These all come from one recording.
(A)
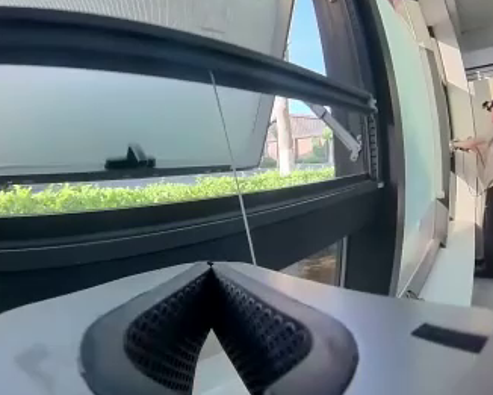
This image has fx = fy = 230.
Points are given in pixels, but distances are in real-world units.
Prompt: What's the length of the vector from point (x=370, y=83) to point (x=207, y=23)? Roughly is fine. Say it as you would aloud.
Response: sixteen inches

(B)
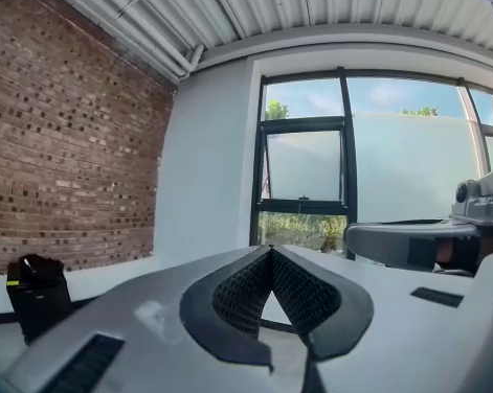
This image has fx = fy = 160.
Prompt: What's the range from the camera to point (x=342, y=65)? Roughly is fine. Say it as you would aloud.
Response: forty-five inches

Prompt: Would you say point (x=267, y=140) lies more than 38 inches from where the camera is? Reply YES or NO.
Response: YES

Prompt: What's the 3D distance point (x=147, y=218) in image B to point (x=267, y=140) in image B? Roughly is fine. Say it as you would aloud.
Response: sixty-five inches

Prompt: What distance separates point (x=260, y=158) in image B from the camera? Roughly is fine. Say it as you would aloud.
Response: sixty-two inches

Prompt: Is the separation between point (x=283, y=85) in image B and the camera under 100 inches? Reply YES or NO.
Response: YES

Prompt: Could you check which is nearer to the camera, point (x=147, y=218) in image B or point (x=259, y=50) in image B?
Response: point (x=259, y=50) in image B

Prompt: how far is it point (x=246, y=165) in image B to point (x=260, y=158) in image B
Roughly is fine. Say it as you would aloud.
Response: nine inches

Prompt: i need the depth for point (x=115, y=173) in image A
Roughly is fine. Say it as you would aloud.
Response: eighteen inches

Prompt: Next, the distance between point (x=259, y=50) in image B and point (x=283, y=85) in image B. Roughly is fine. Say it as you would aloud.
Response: twenty inches

